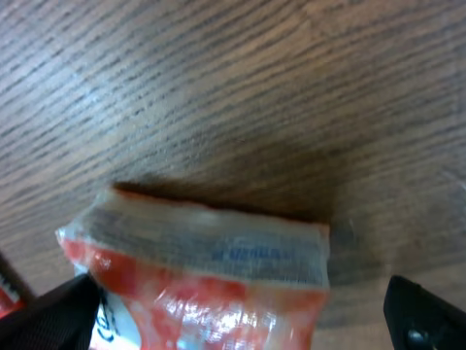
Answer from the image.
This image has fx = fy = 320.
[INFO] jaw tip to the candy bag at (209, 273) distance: 22mm
